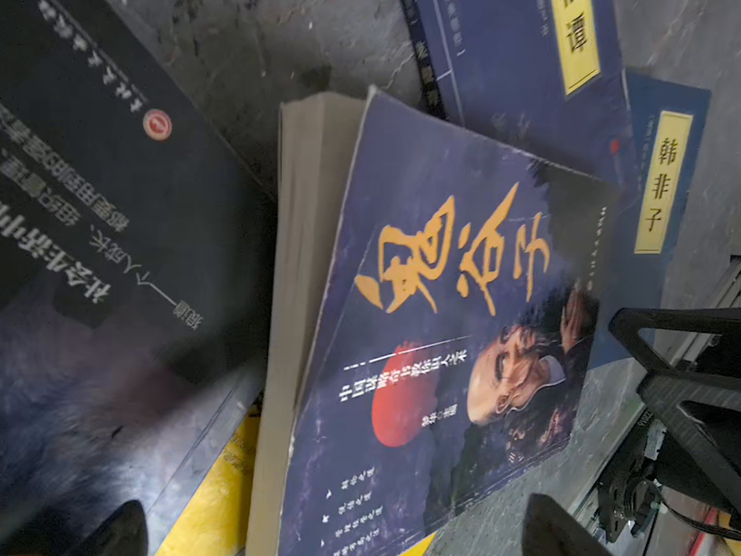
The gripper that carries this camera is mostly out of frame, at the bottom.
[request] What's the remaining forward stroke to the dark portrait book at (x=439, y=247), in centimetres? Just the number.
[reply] 7.1
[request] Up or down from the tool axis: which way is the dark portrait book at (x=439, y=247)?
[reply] up
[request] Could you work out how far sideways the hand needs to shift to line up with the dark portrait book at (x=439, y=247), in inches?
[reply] right 1.4
